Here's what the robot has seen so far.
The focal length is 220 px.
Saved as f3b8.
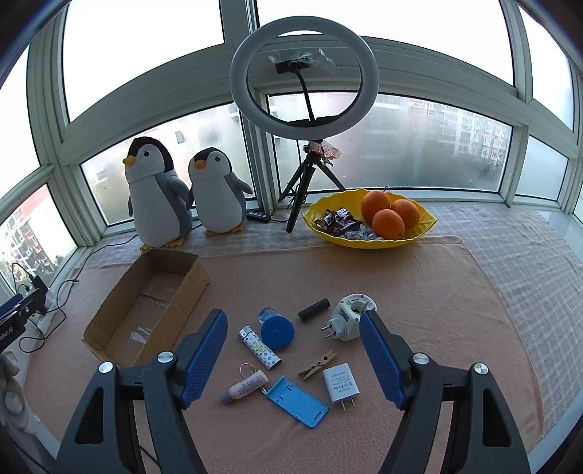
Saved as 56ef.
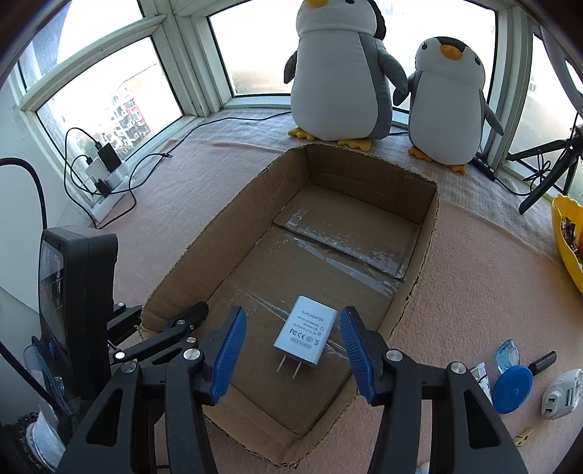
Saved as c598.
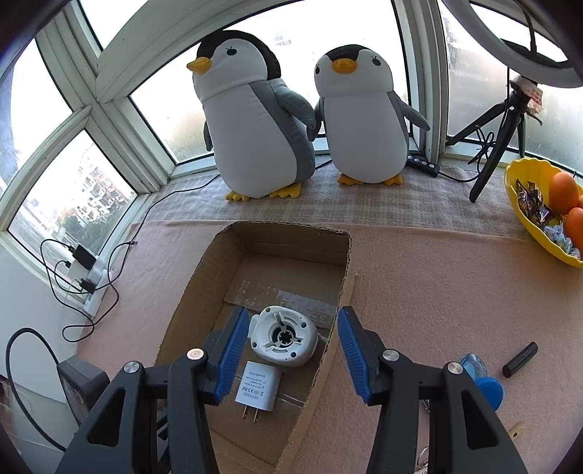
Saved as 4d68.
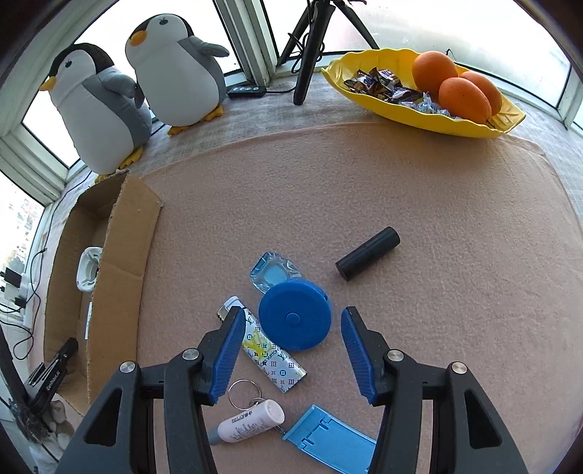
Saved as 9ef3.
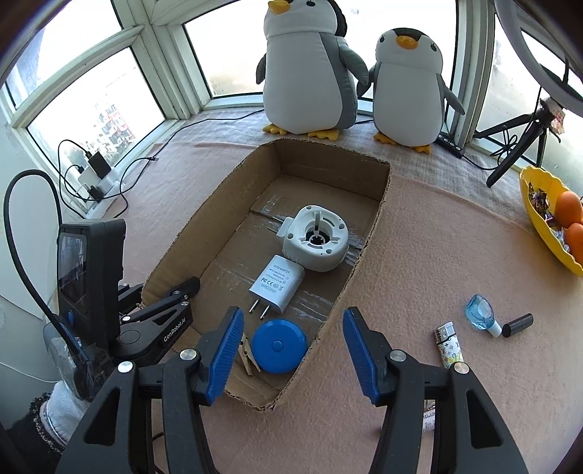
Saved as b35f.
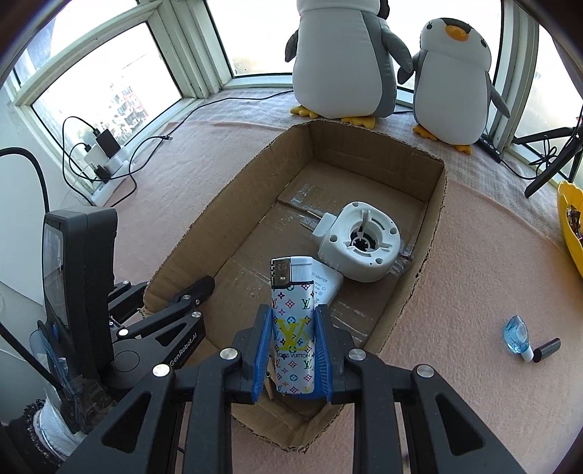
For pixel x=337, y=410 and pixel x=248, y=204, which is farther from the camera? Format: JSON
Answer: {"value": "pixel x=248, y=204"}
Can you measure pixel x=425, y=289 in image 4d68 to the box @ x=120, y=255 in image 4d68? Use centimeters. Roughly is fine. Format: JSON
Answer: {"value_cm": 27}
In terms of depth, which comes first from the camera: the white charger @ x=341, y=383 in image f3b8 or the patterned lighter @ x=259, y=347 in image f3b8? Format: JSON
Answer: {"value": "white charger"}
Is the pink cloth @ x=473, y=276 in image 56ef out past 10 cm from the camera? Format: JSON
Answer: {"value": true}
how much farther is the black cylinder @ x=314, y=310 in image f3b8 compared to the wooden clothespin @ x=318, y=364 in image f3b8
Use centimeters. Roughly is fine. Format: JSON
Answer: {"value_cm": 6}
